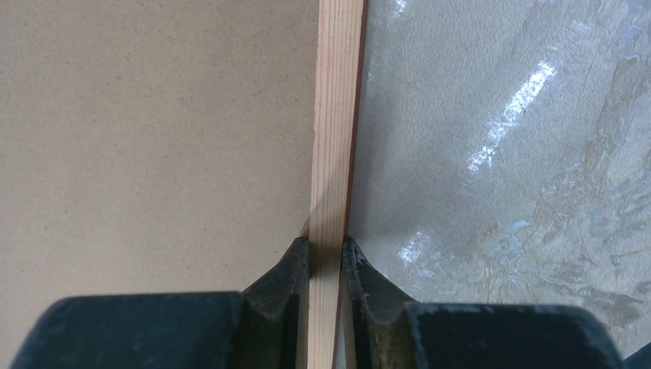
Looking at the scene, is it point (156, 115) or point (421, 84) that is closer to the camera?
point (421, 84)

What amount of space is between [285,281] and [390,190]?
6.8 centimetres

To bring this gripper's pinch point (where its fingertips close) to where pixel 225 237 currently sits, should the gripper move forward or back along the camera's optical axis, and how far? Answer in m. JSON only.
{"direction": "forward", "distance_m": 0.019}

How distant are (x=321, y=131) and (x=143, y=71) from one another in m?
0.08

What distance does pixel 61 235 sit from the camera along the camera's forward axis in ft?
0.62

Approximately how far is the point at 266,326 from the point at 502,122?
12.0cm

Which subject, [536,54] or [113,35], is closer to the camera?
[536,54]

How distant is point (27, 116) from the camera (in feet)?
0.54

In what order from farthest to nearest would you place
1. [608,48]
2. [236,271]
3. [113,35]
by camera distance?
1. [236,271]
2. [113,35]
3. [608,48]

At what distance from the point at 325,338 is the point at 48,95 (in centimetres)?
17.8

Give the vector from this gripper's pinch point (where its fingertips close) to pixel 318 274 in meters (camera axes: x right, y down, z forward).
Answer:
(-0.004, 0.013, 0.008)

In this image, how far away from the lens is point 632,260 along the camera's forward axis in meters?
0.14

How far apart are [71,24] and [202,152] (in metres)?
0.08

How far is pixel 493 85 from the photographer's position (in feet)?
0.40

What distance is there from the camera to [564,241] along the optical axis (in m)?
0.14

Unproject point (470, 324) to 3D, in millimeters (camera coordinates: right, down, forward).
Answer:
(14, 13, 33)

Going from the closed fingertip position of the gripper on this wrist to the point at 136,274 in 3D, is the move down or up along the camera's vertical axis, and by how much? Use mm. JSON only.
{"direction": "down", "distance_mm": 22}

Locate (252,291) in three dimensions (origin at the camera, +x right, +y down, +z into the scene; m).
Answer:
(-0.020, 0.026, 0.086)

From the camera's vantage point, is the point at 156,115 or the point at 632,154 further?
the point at 156,115

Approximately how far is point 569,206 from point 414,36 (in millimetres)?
92

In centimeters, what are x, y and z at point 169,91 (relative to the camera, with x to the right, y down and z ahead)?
(-7.1, -4.2, 14.4)

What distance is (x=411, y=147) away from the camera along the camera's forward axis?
0.441 ft

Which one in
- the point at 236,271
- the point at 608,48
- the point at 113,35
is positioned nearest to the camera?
the point at 608,48

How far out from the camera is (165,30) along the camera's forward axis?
135mm

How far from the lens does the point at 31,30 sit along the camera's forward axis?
0.480ft

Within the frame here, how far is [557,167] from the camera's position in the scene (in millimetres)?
129

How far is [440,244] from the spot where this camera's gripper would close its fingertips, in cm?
5.1
